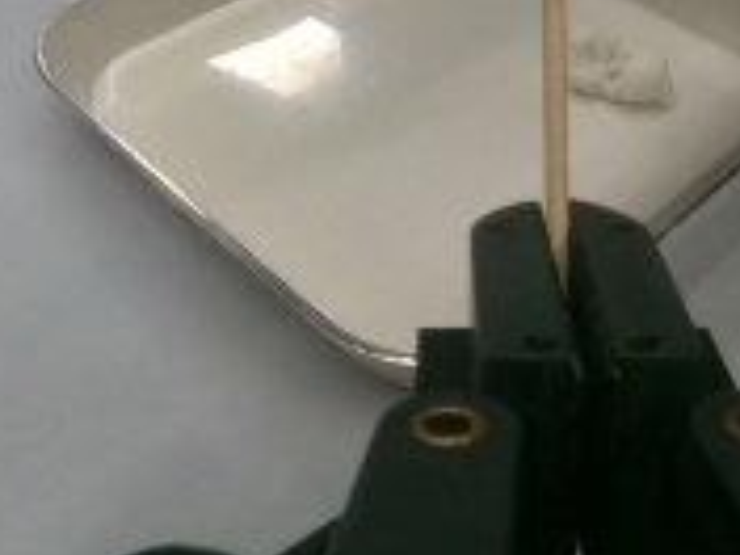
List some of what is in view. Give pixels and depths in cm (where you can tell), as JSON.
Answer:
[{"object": "thin wooden stick", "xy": [548, 56]}, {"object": "smaller cotton scrap", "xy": [620, 73], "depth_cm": 21.6}]

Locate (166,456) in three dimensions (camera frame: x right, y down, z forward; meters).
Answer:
(-0.035, 0.031, 0.165)

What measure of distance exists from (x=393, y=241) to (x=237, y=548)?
0.071 metres

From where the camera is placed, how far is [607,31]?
0.237 meters

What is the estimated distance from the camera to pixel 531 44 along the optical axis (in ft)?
0.779

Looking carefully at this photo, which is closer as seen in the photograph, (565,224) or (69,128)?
(565,224)

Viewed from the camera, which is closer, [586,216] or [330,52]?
[586,216]

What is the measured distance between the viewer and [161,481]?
0.162 metres

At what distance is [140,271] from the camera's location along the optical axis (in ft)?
0.636

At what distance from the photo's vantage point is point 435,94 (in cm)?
22.5

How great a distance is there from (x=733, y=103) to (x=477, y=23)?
0.071 m

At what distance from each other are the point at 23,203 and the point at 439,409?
0.524 feet

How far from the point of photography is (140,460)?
0.542ft

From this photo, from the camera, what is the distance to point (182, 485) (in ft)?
0.530

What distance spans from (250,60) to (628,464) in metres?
0.184

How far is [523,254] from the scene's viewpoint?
9.5cm

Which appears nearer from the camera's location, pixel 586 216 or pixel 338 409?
pixel 586 216

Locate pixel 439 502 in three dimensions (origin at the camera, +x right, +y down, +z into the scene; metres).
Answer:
(0.005, 0.015, 0.063)
